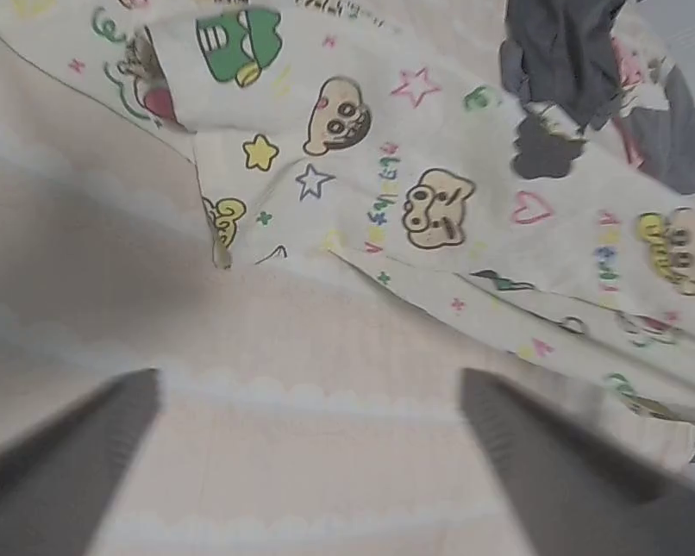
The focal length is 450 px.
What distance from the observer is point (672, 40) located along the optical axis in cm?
113.5

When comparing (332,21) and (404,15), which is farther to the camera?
(404,15)

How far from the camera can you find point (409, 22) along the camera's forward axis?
365 mm

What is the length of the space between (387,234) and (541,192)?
0.094 m

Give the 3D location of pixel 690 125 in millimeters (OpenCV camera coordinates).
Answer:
(735, -272, 779)

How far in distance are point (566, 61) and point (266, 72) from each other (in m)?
0.526

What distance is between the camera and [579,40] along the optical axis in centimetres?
52.9

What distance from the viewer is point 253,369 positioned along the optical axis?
240mm

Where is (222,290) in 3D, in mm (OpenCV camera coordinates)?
(-65, 8, 231)

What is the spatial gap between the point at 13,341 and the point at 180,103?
135 millimetres

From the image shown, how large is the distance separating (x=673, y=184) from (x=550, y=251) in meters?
0.752

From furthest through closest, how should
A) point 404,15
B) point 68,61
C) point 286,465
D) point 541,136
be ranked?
point 404,15
point 286,465
point 541,136
point 68,61

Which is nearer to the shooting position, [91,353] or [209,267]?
[91,353]

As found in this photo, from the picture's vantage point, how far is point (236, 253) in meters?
0.237

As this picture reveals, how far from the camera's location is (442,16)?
407mm

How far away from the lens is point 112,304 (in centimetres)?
19.5

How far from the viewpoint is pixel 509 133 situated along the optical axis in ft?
0.757

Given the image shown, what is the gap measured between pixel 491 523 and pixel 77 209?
1.311ft

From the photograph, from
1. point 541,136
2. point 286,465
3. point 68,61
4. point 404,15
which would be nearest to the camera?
point 68,61

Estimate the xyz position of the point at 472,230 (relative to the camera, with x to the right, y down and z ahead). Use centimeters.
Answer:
(7.4, -2.6, 26.1)

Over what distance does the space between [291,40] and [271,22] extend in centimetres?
1.5

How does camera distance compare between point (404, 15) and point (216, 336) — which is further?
point (404, 15)

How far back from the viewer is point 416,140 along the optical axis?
0.815ft
